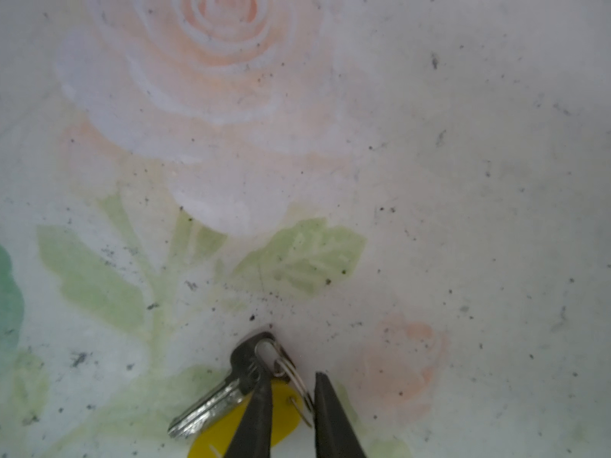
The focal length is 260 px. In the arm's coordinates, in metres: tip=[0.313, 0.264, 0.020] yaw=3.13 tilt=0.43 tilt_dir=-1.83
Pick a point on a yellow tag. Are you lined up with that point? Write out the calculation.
Yellow tag: at (285, 414)
Where the gripper would land: (287, 375)
Offset right in the image ≈ -0.001 m
Offset up in the image ≈ -0.015 m
Image right, in the arm's axes = (cos(yaw), sin(yaw)) = (cos(3.13), sin(3.13)) = (-1.000, 0.012)
Image up, in the arm's axes = (-sin(yaw), cos(yaw)) = (-0.012, -1.000)
Move = offset right × image right + offset up × image up = -0.001 × (-1.000, 0.012) + (-0.015) × (-0.012, -1.000) = (0.001, 0.015) m
New position = tip + move = (0.313, 0.264) + (0.001, 0.015) = (0.314, 0.279) m
Length of the move = √(0.001² + 0.015²) = 0.015 m
Lined up (within 0.02 m)? 0.015 < 0.02, so yes
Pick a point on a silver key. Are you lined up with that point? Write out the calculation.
Silver key: at (217, 400)
Where the gripper would land: (287, 375)
Offset right in the image ≈ -0.027 m
Offset up in the image ≈ -0.007 m
Image right, in the arm's axes = (cos(yaw), sin(yaw)) = (cos(3.13), sin(3.13)) = (-1.000, 0.012)
Image up, in the arm's axes = (-sin(yaw), cos(yaw)) = (-0.012, -1.000)
Move = offset right × image right + offset up × image up = -0.027 × (-1.000, 0.012) + (-0.007) × (-0.012, -1.000) = (0.027, 0.007) m
New position = tip + move = (0.313, 0.264) + (0.027, 0.007) = (0.340, 0.271) m
Length of the move = √(0.027² + 0.007²) = 0.028 m
Lined up (within 0.02 m)? 0.028 ≥ 0.02, so no
